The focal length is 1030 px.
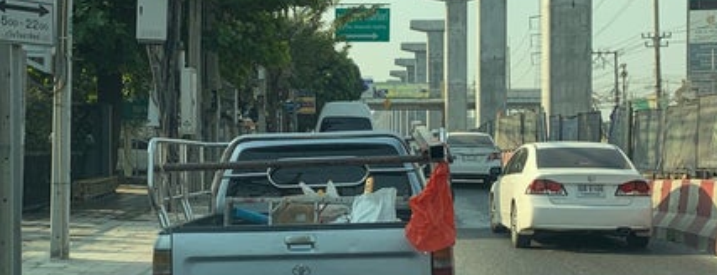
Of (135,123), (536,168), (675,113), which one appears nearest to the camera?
(536,168)

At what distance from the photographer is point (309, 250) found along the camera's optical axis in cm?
591

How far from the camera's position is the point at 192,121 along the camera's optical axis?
1745 cm

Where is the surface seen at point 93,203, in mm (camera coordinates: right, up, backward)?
(-5613, -1403, -21523)

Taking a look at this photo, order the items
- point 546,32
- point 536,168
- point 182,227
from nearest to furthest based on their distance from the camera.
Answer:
1. point 182,227
2. point 536,168
3. point 546,32

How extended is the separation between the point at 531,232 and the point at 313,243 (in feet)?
27.5

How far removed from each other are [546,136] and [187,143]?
88.6ft

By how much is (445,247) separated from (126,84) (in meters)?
27.1

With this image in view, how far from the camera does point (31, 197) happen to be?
18.7 m

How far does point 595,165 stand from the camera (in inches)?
564

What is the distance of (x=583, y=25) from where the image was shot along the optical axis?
41.6 meters

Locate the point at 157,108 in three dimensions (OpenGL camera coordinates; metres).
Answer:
(-3.42, 0.50, -17.35)

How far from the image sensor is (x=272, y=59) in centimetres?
2326

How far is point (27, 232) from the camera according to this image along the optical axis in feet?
51.0

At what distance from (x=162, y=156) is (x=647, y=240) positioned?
8.26 meters

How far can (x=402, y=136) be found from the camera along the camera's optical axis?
323 inches

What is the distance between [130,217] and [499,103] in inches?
1573

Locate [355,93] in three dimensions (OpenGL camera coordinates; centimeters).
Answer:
(-27, 333, -7741)

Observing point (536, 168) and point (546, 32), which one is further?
point (546, 32)

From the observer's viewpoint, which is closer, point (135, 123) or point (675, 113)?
point (675, 113)

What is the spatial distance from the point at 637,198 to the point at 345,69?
61.0 m

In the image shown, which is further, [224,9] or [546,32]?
[546,32]

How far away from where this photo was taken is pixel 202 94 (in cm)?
2263
